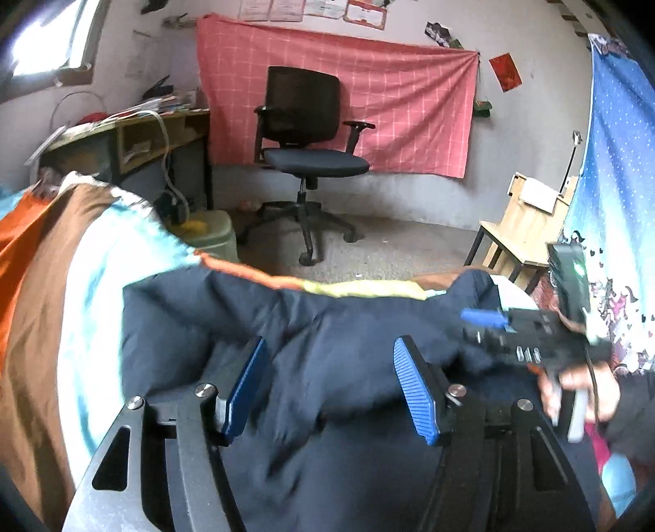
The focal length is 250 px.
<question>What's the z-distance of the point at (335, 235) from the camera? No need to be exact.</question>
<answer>Around 1.50 m</answer>
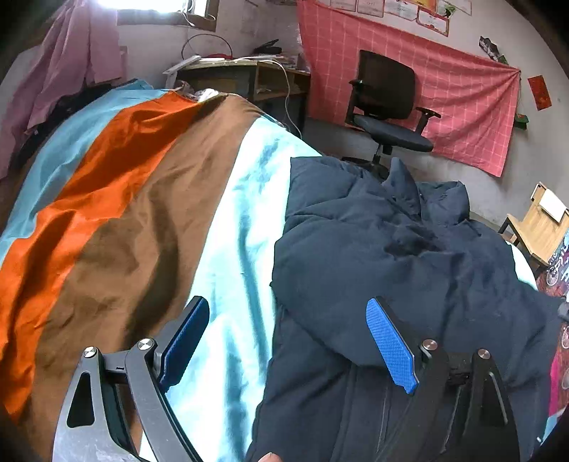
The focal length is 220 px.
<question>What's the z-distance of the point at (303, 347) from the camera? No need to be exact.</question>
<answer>Around 0.18 m</answer>
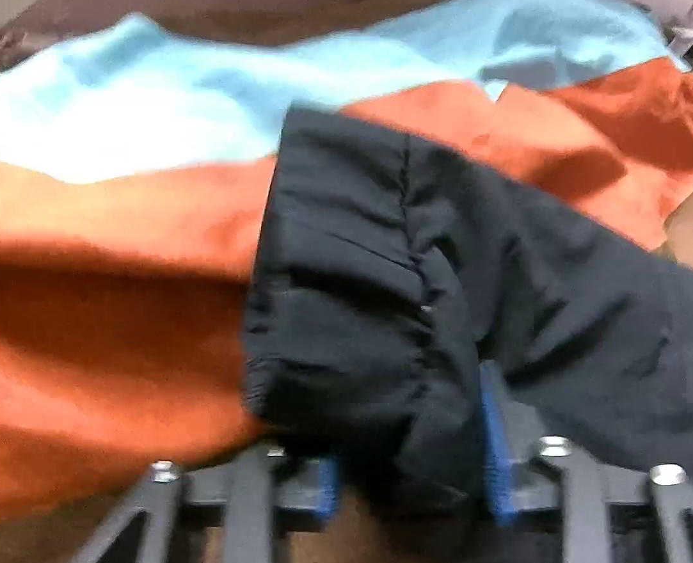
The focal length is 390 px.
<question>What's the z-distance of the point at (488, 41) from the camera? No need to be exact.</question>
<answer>Around 0.27 m</answer>
